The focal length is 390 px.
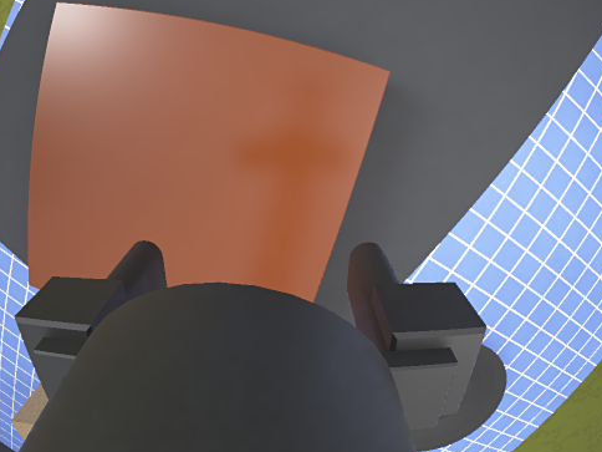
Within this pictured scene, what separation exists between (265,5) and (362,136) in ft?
0.382

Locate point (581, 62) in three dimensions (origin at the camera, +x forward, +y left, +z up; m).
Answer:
(0.241, -0.225, 0.130)

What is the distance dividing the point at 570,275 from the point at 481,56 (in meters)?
0.210

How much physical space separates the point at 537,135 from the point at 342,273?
0.190 meters

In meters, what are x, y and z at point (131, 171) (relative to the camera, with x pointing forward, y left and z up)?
(0.233, 0.108, 0.035)

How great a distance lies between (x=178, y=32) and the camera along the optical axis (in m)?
0.205

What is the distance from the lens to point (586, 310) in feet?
1.025

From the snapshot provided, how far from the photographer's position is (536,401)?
1.150 ft

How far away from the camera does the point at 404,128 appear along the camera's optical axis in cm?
26.6

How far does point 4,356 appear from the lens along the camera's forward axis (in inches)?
13.88

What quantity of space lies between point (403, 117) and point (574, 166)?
15.6cm

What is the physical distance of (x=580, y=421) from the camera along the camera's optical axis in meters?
1.386

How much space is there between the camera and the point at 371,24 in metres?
0.243

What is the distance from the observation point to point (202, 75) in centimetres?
21.4

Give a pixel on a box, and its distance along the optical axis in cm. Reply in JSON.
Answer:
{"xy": [193, 150], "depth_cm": 22.9}
